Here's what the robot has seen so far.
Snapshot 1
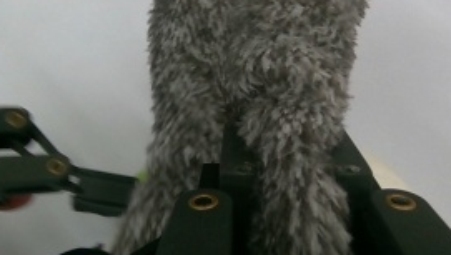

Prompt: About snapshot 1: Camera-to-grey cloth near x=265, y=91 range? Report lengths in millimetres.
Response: 92 mm

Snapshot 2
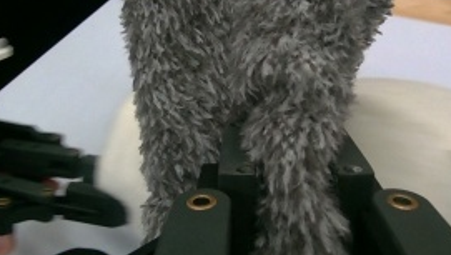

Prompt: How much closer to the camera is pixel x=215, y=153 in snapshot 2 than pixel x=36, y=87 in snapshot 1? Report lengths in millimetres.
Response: 168 mm

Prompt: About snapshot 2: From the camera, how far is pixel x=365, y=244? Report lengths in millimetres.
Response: 73 mm

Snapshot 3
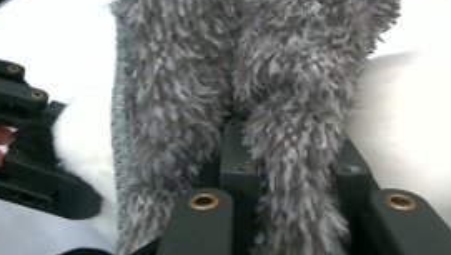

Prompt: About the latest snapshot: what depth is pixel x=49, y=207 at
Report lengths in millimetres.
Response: 152 mm

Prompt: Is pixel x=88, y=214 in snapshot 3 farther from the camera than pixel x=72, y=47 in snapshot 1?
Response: No

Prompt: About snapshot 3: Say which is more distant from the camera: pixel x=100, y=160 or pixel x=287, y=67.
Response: Pixel x=100, y=160

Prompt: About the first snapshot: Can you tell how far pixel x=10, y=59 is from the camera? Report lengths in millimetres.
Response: 281 mm

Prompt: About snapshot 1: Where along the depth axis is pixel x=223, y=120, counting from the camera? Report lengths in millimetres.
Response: 99 mm

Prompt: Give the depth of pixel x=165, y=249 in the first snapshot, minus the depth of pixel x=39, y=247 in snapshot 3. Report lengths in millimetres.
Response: -192 mm

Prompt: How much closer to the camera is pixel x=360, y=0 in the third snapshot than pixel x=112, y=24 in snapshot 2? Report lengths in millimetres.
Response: 423 mm

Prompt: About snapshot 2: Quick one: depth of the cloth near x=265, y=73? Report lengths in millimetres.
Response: 85 mm

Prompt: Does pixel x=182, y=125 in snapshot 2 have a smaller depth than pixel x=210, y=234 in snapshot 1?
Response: No

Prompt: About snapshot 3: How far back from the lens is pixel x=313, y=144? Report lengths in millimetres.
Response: 78 mm

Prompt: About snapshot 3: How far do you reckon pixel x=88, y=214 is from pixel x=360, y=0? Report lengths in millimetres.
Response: 134 mm

